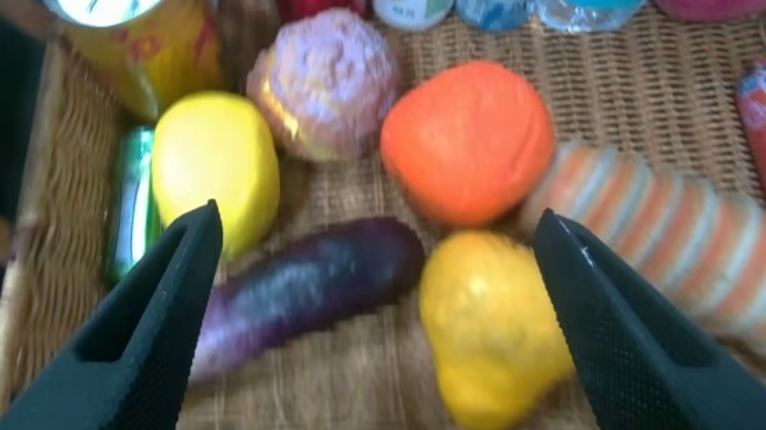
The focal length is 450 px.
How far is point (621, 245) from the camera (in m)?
0.202
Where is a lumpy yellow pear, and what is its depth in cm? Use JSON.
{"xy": [493, 330], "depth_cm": 17.2}
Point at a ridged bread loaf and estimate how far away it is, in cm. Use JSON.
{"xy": [674, 247], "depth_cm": 19.7}
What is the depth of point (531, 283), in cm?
17.3
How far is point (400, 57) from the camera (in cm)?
27.3
